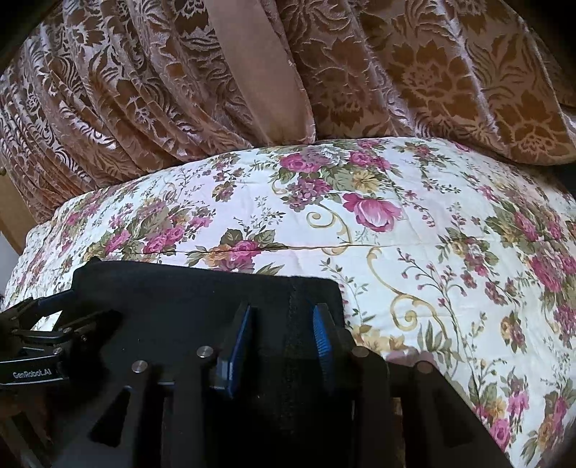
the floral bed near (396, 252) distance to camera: 186 millimeters.
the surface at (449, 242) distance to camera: 182 millimeters.
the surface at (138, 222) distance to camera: 279 millimeters.
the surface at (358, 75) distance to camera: 276 millimeters.
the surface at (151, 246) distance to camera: 235 millimeters.
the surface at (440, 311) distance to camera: 139 millimeters.
